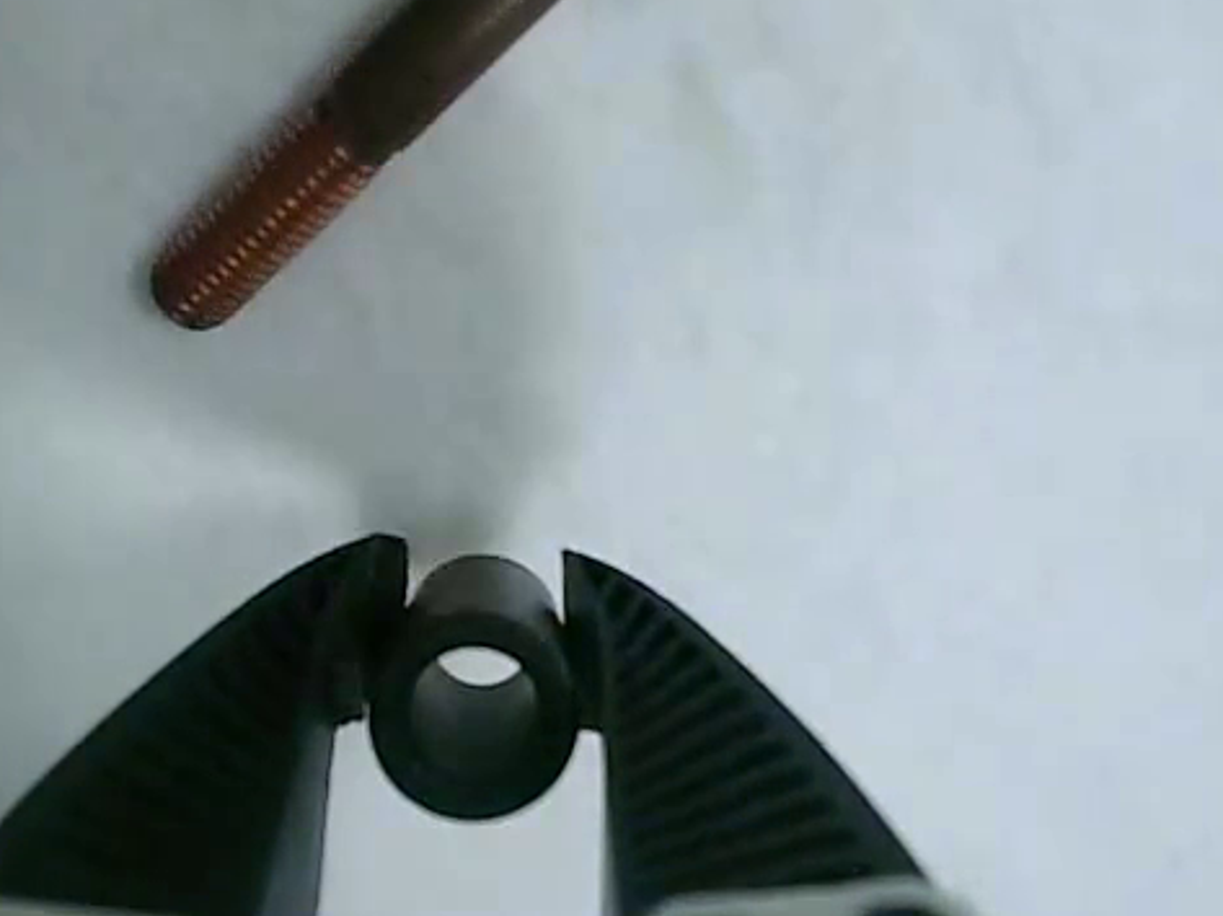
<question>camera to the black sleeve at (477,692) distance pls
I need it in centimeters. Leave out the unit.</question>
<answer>13</answer>
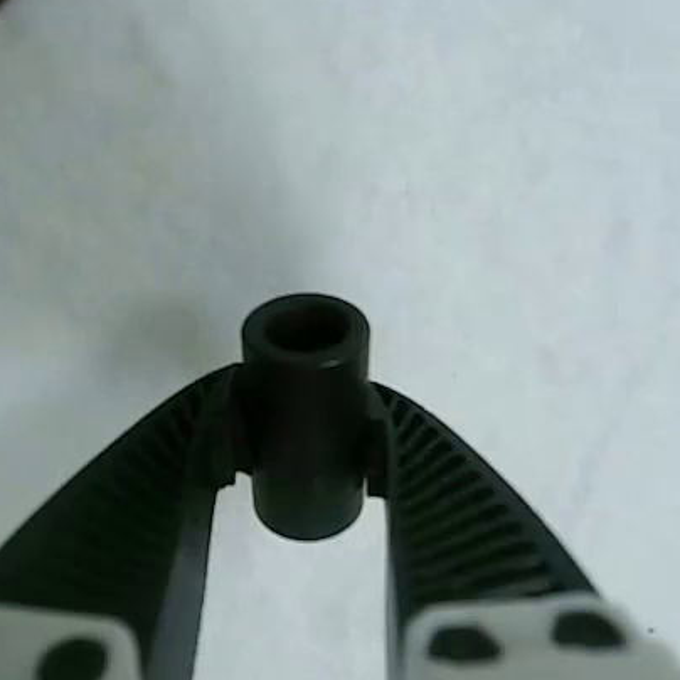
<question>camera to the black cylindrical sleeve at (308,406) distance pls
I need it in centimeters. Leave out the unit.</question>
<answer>11</answer>
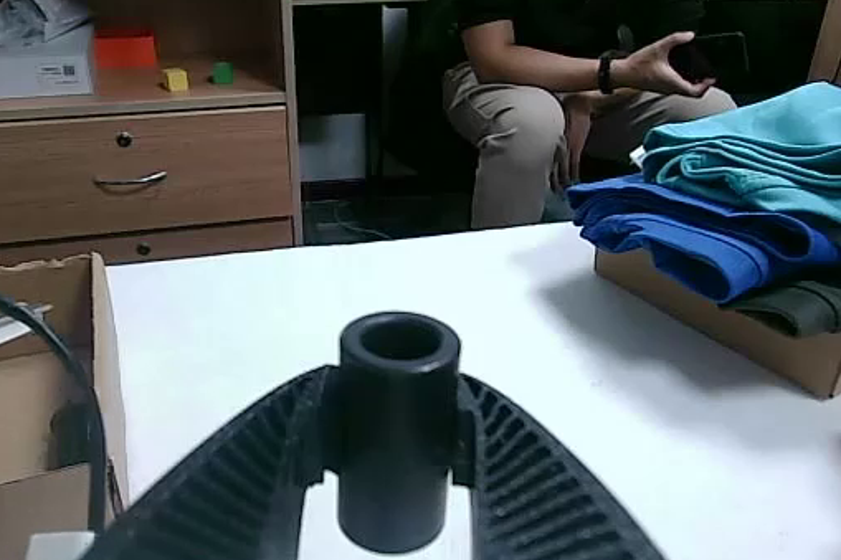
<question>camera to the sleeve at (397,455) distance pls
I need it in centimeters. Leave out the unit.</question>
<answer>12</answer>
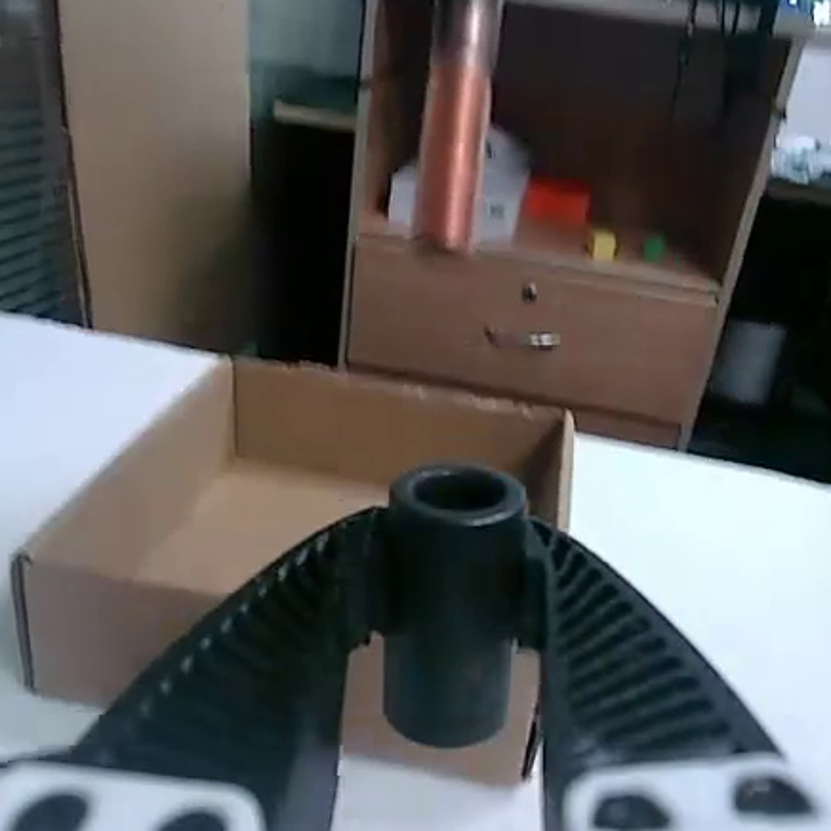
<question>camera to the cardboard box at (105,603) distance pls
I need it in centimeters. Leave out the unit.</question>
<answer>23</answer>
